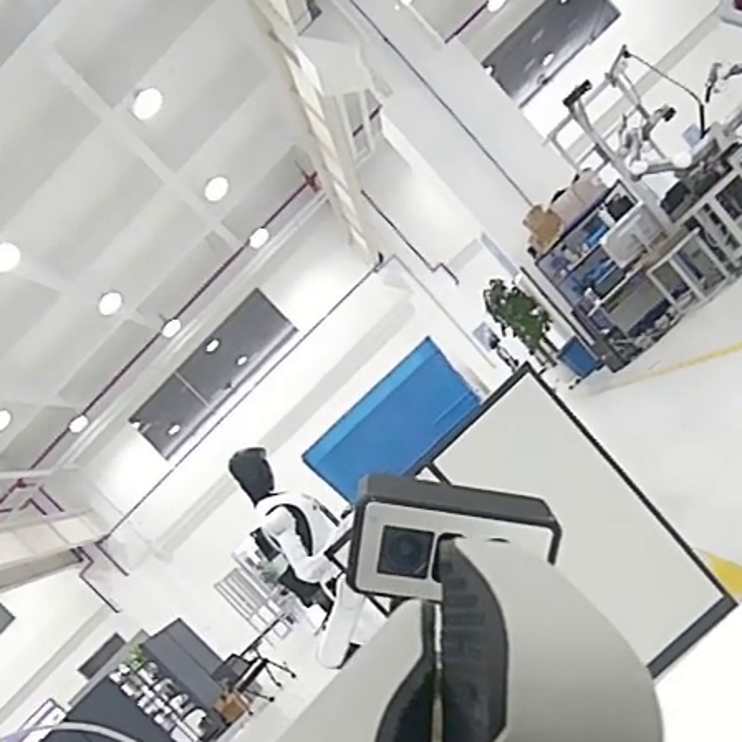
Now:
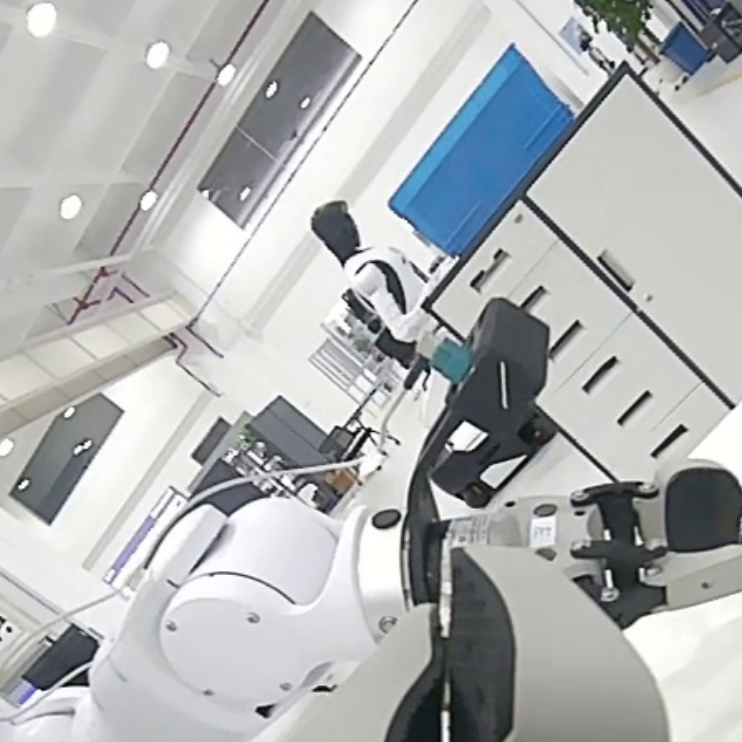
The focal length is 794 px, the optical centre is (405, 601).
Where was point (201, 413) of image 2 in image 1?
[95, 627]
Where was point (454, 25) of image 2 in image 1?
[381, 316]
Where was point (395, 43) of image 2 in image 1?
[328, 323]
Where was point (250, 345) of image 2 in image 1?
[157, 566]
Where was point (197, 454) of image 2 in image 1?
[85, 669]
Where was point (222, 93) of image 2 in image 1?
[166, 342]
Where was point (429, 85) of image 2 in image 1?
[354, 362]
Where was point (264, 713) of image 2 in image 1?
out of view
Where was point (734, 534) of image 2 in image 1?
out of view
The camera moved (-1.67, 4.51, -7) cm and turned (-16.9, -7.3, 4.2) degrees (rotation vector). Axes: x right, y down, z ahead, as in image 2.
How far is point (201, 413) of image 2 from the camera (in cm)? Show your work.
In image 1: (95, 627)
Lens distortion: small
Without the rotation = (95, 627) rotated by (16.9, 7.3, -4.2) degrees = (194, 411)
Parallax in x = 194 − 201 = -7 px, too small to triangulate
Estimated depth ≈ 606.2 cm
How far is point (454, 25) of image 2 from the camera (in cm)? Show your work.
In image 1: (381, 316)
Lens distortion: too large to triangulate
Estimated depth ≈ 568.3 cm
